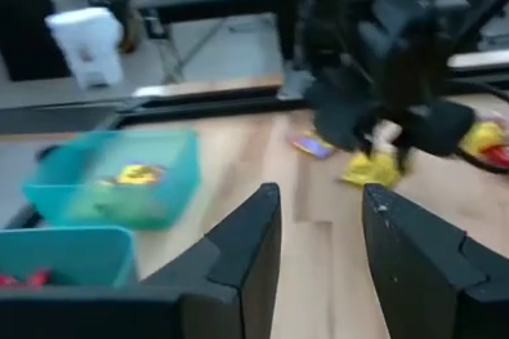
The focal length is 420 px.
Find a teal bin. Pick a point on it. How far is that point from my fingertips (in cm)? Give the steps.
Where the fingertips would meet: at (323, 200), depth ≈ 11.0 cm
Teal bin: at (90, 188), depth ≈ 45.5 cm
Forward = object depth − fingertip depth = 45.5 − 11.0 = 34.5 cm
Right of the fingertips ≈ -22.2 cm
Down from the fingertips ≈ 4.8 cm
Straight-line distance = √(forward² + right² + down²) = √(34.5² + (-22.2)² + 4.8²) = 41.3 cm
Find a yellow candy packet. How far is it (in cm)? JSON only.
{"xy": [371, 169], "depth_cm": 50.2}
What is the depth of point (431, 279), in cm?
6.6
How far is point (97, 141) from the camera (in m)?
0.578
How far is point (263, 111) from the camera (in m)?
0.706
